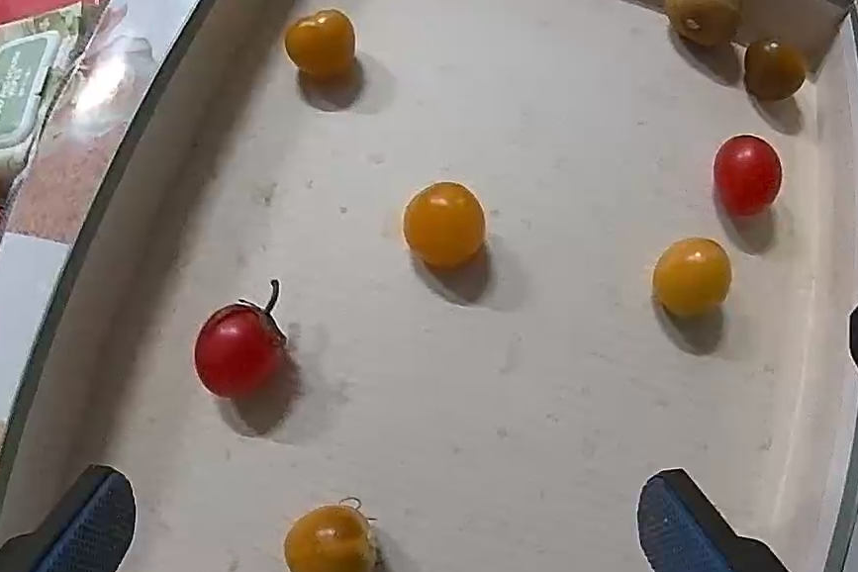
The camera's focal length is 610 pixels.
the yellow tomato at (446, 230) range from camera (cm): 15
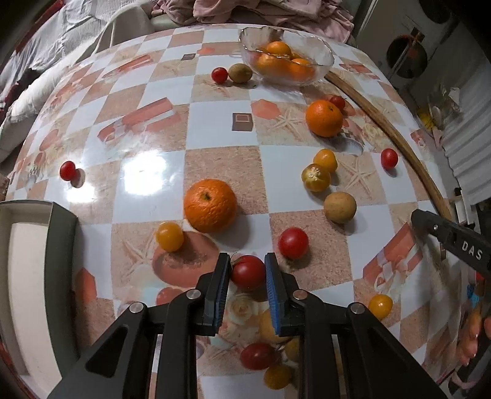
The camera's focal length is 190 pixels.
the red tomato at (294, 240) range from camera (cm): 12
